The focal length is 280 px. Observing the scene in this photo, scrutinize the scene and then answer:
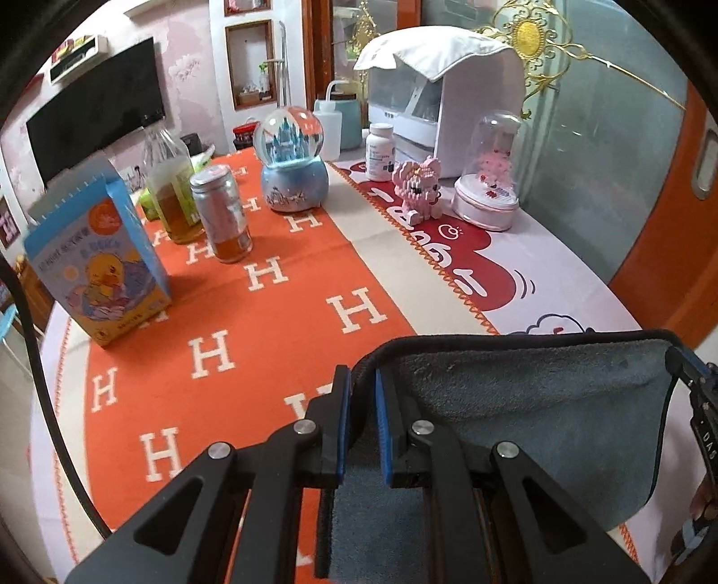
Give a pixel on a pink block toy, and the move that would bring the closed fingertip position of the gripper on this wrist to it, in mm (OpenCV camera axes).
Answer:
(420, 189), offset (83, -185, 203)

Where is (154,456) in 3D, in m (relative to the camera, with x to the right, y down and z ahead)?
(-0.175, 0.131, 0.163)

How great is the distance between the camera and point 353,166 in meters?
0.493

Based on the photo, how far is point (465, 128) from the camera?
36.1 centimetres

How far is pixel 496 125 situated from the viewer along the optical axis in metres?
0.270

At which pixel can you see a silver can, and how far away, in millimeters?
(222,211), 265 millimeters

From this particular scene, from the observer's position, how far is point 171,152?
10.20 inches

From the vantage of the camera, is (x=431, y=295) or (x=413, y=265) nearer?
(x=431, y=295)

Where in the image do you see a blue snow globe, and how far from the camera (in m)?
(294, 166), 0.332 m

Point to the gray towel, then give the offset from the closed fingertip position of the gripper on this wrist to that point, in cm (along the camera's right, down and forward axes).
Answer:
(539, 418), offset (10.7, 3.2, -0.4)

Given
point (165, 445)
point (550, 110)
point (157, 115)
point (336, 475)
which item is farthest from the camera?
point (550, 110)

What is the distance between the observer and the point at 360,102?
1.649 ft

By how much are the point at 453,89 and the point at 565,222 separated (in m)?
0.362

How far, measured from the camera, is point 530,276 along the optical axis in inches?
11.94

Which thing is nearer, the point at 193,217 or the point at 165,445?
the point at 165,445

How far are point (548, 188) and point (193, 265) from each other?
2.299 feet

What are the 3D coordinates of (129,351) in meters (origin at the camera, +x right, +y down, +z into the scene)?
(-0.254, 0.053, 0.228)

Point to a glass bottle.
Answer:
(168, 180)

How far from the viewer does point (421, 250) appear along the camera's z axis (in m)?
0.325

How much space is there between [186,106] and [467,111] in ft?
5.968

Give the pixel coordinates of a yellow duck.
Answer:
(101, 265)

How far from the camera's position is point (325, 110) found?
0.448 metres

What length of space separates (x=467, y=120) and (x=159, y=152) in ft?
1.508
